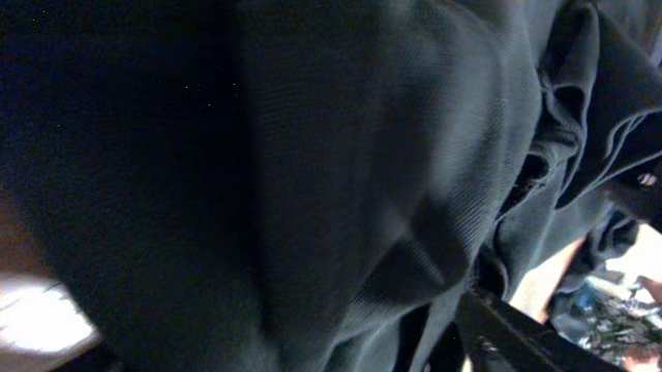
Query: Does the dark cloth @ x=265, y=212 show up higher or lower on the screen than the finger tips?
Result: higher
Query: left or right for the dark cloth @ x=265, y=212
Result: left
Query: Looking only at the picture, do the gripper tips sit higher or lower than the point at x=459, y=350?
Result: higher
